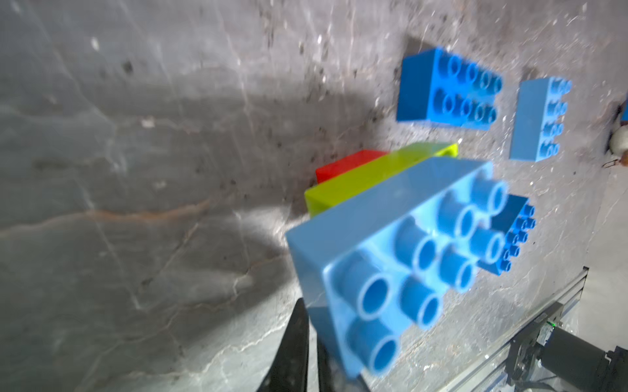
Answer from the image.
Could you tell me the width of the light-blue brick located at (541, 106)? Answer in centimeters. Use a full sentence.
Side to side, the width of the light-blue brick located at (541, 106) is about 3.4 cm.

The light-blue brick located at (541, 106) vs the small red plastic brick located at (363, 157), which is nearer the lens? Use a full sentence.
Of the light-blue brick located at (541, 106) and the small red plastic brick located at (363, 157), the one in front from the camera's view is the small red plastic brick.

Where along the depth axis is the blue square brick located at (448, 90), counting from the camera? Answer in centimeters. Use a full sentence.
The depth of the blue square brick located at (448, 90) is 11.1 cm.

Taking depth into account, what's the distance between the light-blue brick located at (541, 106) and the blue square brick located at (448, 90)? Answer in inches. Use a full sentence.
The light-blue brick located at (541, 106) and the blue square brick located at (448, 90) are 5.5 in apart.

